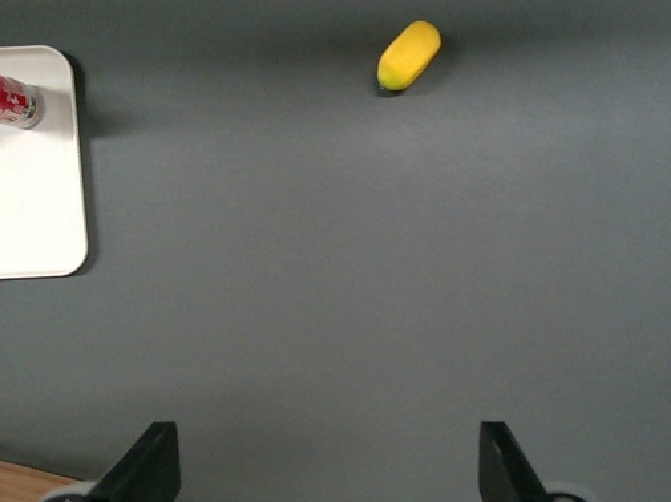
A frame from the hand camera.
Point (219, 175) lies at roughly 61.0 cm from the camera.
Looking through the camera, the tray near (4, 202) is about 61.8 cm away.
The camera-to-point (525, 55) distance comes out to 59.3 cm.
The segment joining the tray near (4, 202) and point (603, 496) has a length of 81.6 cm.
